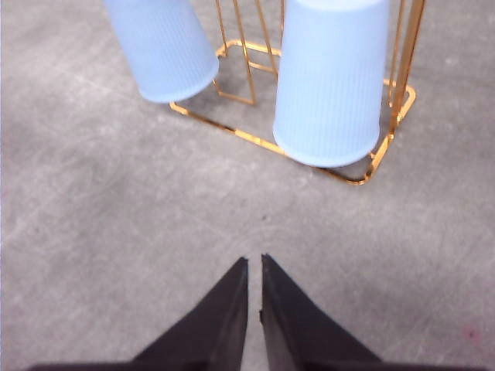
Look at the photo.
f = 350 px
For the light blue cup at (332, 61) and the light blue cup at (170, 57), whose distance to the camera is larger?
The light blue cup at (170, 57).

